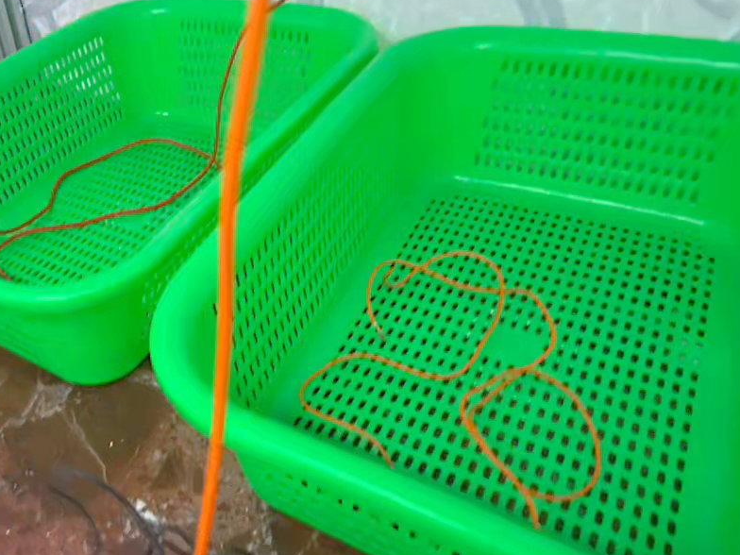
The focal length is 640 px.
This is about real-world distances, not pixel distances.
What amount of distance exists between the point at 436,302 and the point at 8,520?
0.277 meters

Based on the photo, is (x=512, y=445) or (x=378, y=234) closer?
(x=512, y=445)

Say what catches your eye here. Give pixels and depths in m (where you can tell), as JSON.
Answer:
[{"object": "thin orange coil", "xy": [443, 375], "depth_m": 0.376}, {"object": "red-brown cable", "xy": [164, 143]}, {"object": "orange cable", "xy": [229, 219]}]

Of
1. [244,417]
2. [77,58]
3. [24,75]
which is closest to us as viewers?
[244,417]

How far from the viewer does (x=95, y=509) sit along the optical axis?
0.292 meters

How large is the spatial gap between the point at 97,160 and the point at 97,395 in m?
0.267

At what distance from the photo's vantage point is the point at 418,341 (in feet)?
1.302

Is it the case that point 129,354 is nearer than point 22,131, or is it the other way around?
point 129,354

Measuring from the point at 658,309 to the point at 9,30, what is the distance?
0.695 m

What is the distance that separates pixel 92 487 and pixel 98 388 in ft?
0.221

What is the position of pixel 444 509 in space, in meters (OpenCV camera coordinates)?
(0.020, 0.066, 0.205)

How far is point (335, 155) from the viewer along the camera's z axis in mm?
396

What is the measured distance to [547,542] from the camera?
202mm

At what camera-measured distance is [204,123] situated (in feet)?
1.946

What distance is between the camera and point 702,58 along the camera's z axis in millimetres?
468

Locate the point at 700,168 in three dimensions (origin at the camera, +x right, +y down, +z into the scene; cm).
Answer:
(19.0, -5.9, 48.7)

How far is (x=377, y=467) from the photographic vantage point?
21.5 cm

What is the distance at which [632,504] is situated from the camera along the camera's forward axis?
12.95 inches
